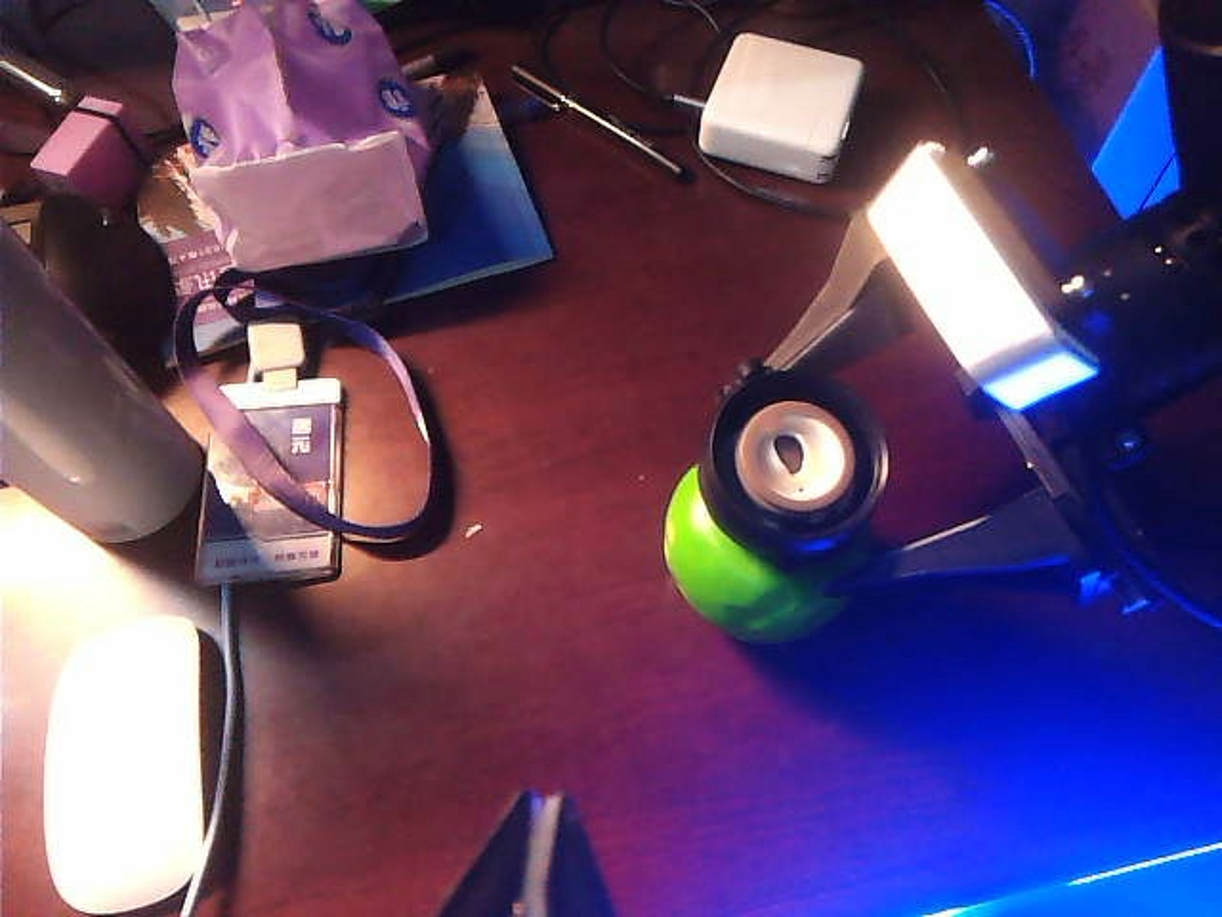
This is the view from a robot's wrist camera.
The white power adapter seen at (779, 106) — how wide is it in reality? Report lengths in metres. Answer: A grasp on the white power adapter seen at (779, 106) requires a jaw opening of about 0.079 m.
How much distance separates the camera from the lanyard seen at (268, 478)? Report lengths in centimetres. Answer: From the viewpoint of this photo, the lanyard seen at (268, 478) is 40.4 cm away.
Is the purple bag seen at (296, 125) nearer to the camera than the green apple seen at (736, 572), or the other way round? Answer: Of the green apple seen at (736, 572) and the purple bag seen at (296, 125), the shallower in depth is the green apple.
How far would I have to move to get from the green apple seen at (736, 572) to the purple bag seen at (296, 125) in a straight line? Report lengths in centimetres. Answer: Measured in 3D, the distance from the green apple seen at (736, 572) to the purple bag seen at (296, 125) is 28.1 cm.
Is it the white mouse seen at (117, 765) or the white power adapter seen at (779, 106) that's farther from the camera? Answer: Of the white mouse seen at (117, 765) and the white power adapter seen at (779, 106), the more distant from the viewpoint is the white power adapter.
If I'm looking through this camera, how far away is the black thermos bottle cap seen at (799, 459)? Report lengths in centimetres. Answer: The black thermos bottle cap seen at (799, 459) has a depth from the camera of 29.8 cm.
